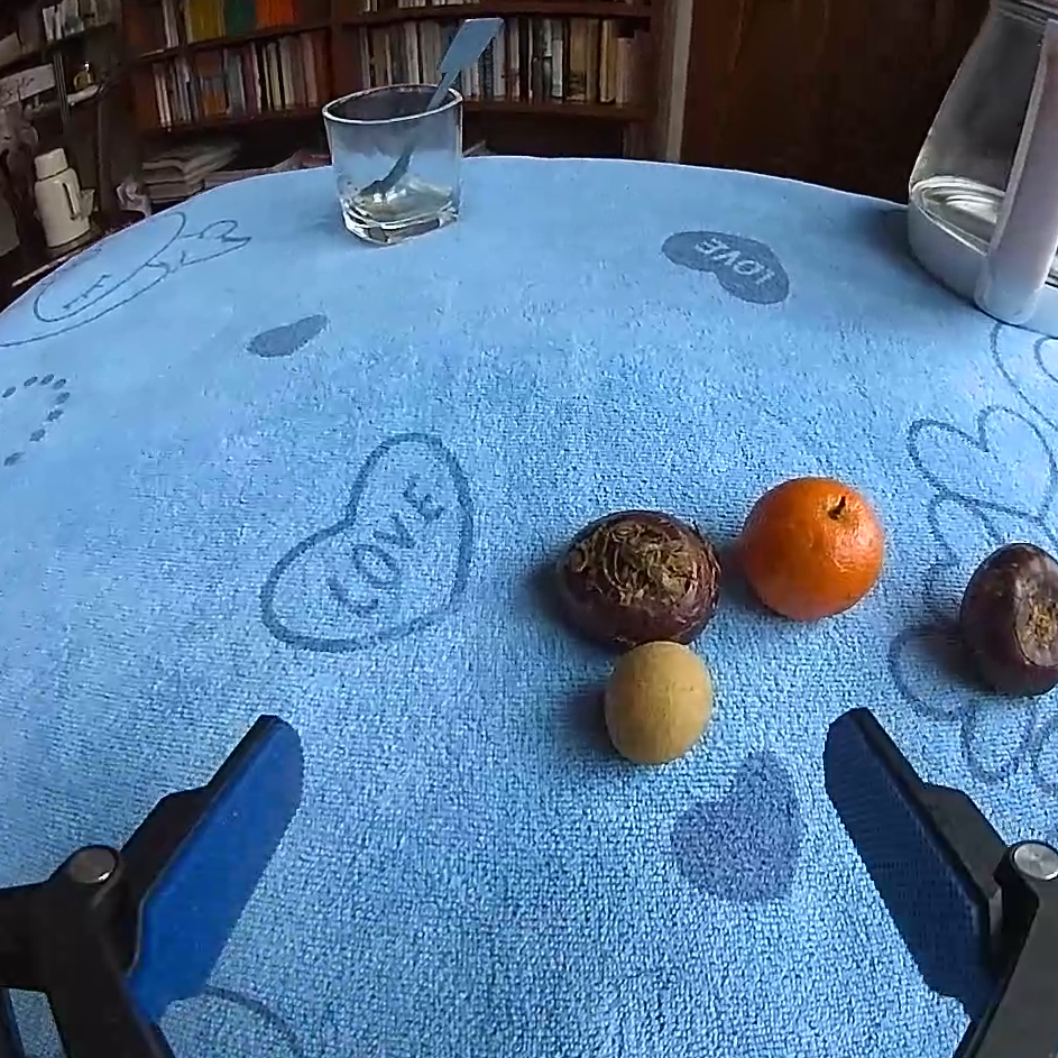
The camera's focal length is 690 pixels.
For the dark brown fruit located at (640, 577), the stationary target, which direction must the orange located at (812, 546) be moved horizontally in the image? left
Does the small tan fruit located at (658, 701) measure under 0.05 metres across? Yes or no? yes
